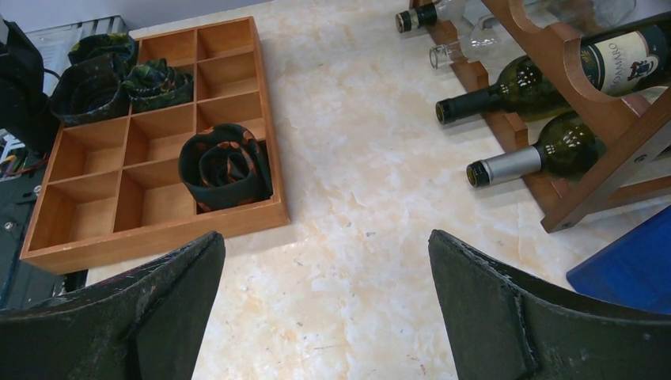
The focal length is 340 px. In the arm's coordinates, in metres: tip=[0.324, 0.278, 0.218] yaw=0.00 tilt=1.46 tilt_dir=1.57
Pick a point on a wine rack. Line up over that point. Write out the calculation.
Wine rack: pixel (630, 123)
Spot straight below the gripper: (340, 335)
Error right in the picture: about 0.213 m
Error up in the picture: about 0.109 m
Picture right, in the arm's axes = (cos(yaw), sin(yaw)) = (cos(0.00), sin(0.00)) = (1.000, 0.000)
Picture up, in the arm's axes = (-sin(yaw), cos(yaw)) = (0.000, 1.000)
Move = error right * picture right + error up * picture up = 0.213 * (1.000, 0.000) + 0.109 * (0.000, 1.000) = (0.213, 0.109) m
Target = tip + move = (0.324, 0.278) + (0.213, 0.109) = (0.537, 0.387) m
Distance to move = sqrt(0.213^2 + 0.109^2) = 0.239 m
Lined up before the move (within 0.02 m)? 0.239 >= 0.02, so no
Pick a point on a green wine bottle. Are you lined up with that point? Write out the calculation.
Green wine bottle: pixel (625, 53)
Spot straight below the gripper: (340, 335)
Error right in the picture: about 0.317 m
Error up in the picture: about 0.263 m
Picture right, in the arm's axes = (cos(yaw), sin(yaw)) = (cos(0.00), sin(0.00)) = (1.000, 0.000)
Picture up, in the arm's axes = (-sin(yaw), cos(yaw)) = (0.000, 1.000)
Move = error right * picture right + error up * picture up = 0.317 * (1.000, 0.000) + 0.263 * (0.000, 1.000) = (0.317, 0.263) m
Target = tip + move = (0.324, 0.278) + (0.317, 0.263) = (0.641, 0.541) m
Distance to move = sqrt(0.317^2 + 0.263^2) = 0.412 m
Lined up (within 0.02 m)? 0.412 >= 0.02, so no
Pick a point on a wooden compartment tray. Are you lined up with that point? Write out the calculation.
Wooden compartment tray: pixel (117, 213)
Spot straight below the gripper: (340, 335)
Error right in the picture: about -0.229 m
Error up in the picture: about 0.113 m
Picture right, in the arm's axes = (cos(yaw), sin(yaw)) = (cos(0.00), sin(0.00)) = (1.000, 0.000)
Picture up, in the arm's axes = (-sin(yaw), cos(yaw)) = (0.000, 1.000)
Move = error right * picture right + error up * picture up = -0.229 * (1.000, 0.000) + 0.113 * (0.000, 1.000) = (-0.229, 0.113) m
Target = tip + move = (0.324, 0.278) + (-0.229, 0.113) = (0.095, 0.391) m
Distance to move = sqrt((-0.229)^2 + 0.113^2) = 0.255 m
Lined up (within 0.02 m)? 0.255 >= 0.02, so no
